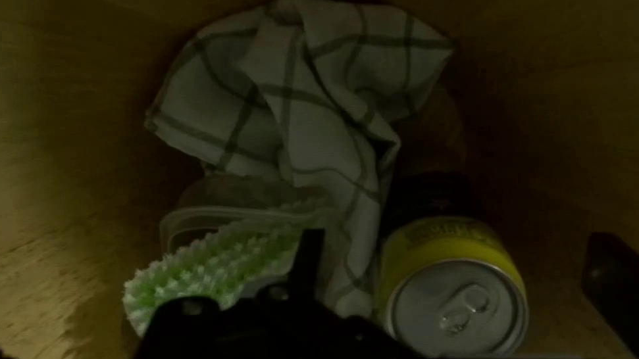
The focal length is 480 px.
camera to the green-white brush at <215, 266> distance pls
Approx. 0.221 metres

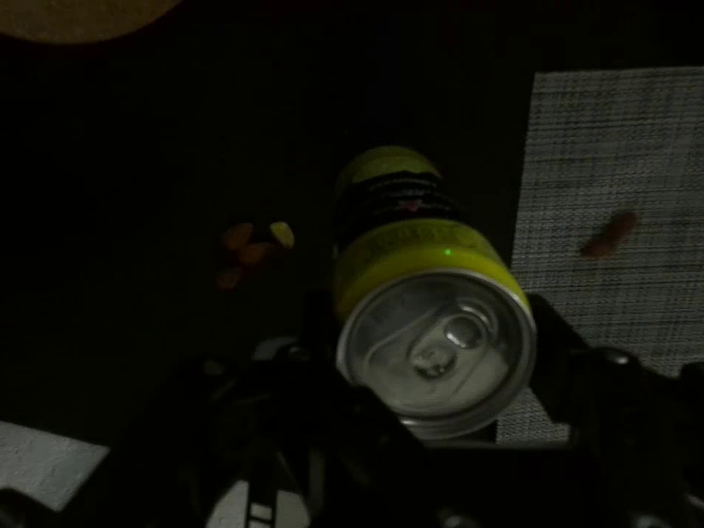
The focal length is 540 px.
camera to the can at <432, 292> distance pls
Approx. 0.142 metres

